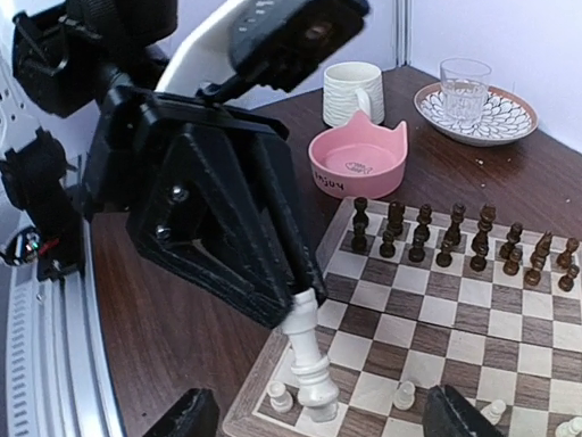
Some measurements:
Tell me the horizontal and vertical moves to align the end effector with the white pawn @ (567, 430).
right by 0.179 meters, then down by 0.143 meters
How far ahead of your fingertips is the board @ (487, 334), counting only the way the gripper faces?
0.158 meters
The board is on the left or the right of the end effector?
right
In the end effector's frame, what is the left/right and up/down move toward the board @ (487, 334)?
right by 0.141 meters, then down by 0.128 meters
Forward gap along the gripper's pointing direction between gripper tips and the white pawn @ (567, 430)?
0.057 meters
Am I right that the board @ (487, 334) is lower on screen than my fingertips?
no
